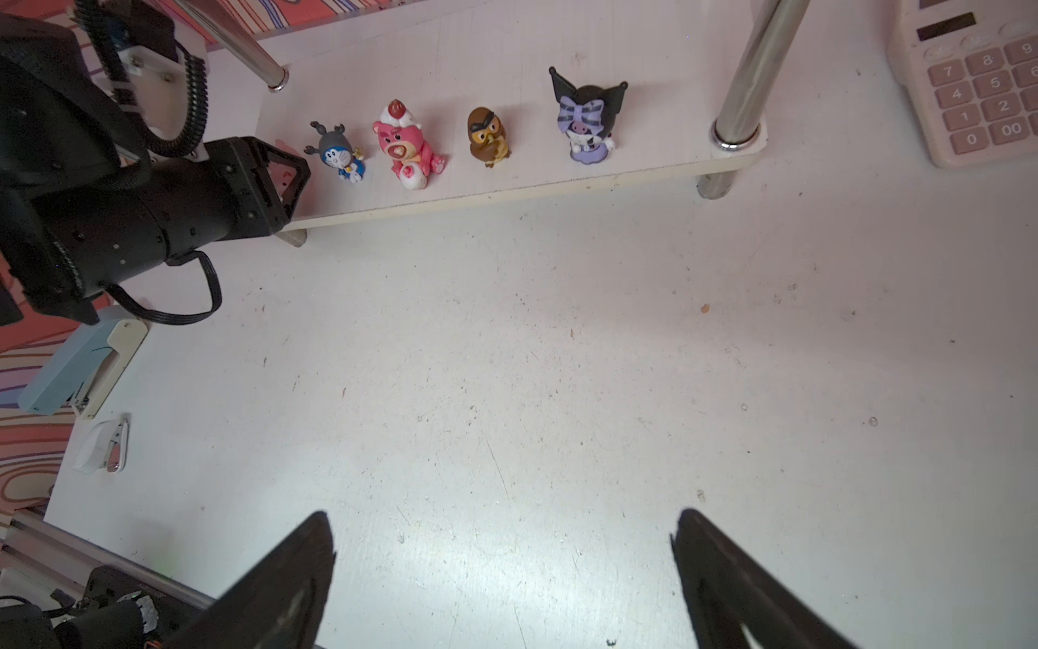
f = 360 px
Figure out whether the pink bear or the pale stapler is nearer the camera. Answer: The pink bear
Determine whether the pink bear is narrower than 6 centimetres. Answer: Yep
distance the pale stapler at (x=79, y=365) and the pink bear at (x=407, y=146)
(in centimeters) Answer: ~52.8 centimetres
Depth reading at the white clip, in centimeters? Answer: ~45.1 centimetres
